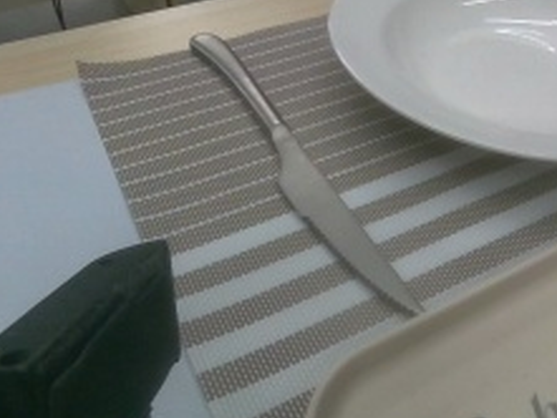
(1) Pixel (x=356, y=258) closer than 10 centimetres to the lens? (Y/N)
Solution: N
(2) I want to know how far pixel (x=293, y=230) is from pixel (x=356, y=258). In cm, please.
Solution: 3.1 centimetres
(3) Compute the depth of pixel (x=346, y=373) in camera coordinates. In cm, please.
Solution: 17.7 centimetres
